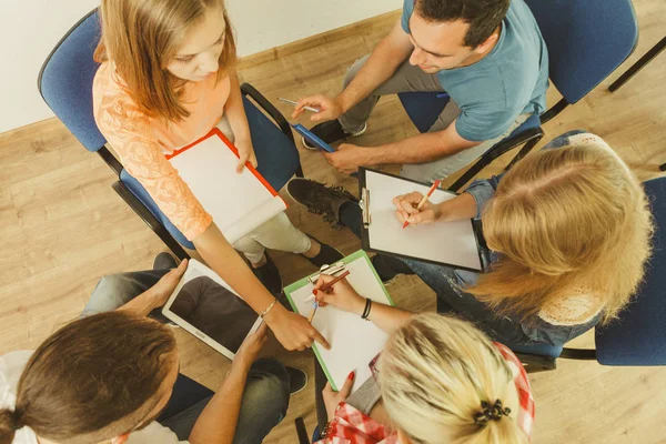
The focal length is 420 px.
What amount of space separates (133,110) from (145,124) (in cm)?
5

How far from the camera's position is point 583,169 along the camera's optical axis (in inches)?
39.8

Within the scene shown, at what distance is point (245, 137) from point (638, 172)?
6.70ft

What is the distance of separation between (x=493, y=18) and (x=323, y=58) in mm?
1334

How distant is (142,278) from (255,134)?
0.65 m

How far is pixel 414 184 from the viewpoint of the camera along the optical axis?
1469 mm

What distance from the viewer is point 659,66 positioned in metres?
2.39

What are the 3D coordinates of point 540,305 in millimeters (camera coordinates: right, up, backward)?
(576, -233, -1174)

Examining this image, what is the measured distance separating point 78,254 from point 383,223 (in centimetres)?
150

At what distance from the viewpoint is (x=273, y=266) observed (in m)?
1.90

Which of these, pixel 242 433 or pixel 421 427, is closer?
pixel 421 427

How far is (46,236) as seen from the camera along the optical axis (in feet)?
6.58

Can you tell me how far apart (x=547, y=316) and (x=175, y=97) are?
4.05 feet

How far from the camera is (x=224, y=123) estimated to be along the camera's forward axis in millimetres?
1535

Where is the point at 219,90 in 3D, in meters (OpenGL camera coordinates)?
(-0.38, 0.43, -1.40)

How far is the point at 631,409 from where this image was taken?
1.83 m

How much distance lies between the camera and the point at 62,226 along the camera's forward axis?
2023 mm

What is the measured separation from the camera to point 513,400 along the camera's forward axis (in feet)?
2.96

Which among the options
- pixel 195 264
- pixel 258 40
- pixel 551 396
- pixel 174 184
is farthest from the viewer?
pixel 258 40

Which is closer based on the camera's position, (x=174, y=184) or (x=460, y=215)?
(x=174, y=184)

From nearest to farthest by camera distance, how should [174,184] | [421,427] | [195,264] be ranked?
1. [421,427]
2. [174,184]
3. [195,264]

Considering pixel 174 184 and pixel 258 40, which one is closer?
pixel 174 184

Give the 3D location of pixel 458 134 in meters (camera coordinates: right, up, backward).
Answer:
(0.45, 0.31, -1.49)
